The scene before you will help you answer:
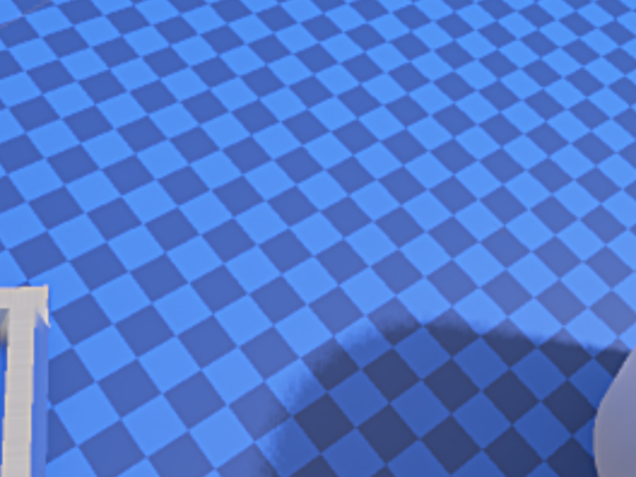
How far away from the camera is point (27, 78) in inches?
8.12

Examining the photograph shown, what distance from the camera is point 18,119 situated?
0.198 metres

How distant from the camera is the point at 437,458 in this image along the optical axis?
0.168 m

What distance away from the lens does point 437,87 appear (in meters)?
0.230

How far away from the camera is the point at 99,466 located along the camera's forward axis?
0.510 feet

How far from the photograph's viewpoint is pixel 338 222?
19.7 cm

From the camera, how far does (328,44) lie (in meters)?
0.232

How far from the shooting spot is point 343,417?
0.169 m

